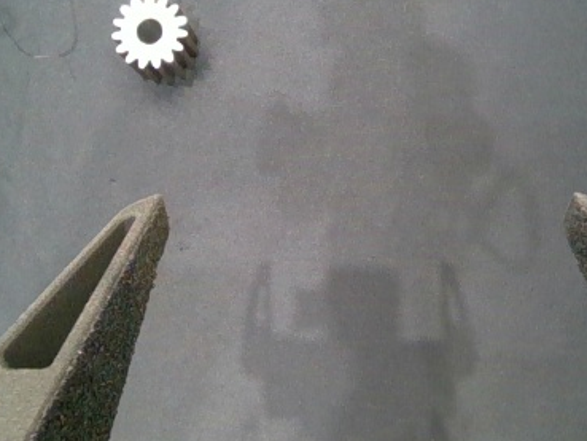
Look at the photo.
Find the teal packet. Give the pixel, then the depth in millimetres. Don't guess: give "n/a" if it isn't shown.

n/a

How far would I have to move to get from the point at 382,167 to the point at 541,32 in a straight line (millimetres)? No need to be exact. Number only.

123

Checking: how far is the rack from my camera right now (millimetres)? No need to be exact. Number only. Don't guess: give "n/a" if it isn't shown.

n/a

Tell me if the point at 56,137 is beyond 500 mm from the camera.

No.

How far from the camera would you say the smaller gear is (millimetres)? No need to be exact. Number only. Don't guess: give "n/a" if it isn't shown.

298

